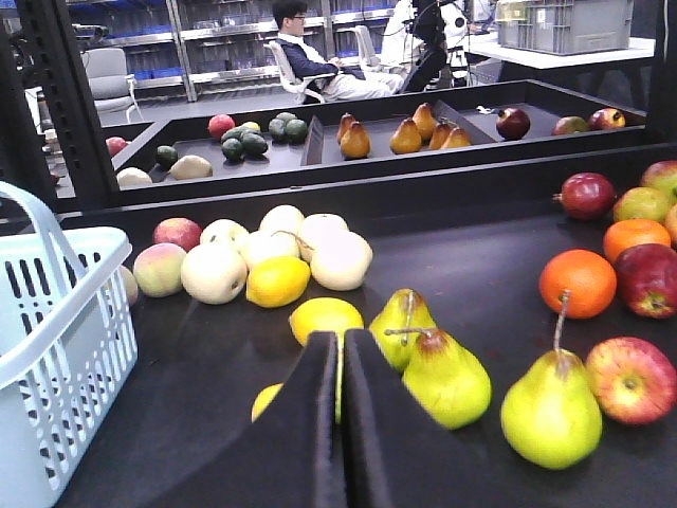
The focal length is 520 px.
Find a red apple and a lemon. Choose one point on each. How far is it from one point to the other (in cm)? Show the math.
Red apple: pixel (633, 378), depth ≈ 42.3 cm
Lemon: pixel (278, 279), depth ≈ 66.0 cm
Difference across the image ≈ 31.6 cm
Depth difference = 66.0 - 42.3 = 23.7 cm
Total distance = sqrt(difference across the image^2 + depth difference^2) = sqrt(31.6^2 + 23.7^2) = 39.5 cm
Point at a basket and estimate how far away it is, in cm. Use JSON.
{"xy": [67, 338], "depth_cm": 44.3}
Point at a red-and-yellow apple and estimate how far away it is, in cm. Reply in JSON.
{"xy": [182, 232], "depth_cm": 80.6}
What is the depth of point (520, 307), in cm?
62.8
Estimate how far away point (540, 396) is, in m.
0.403
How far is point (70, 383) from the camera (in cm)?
44.5
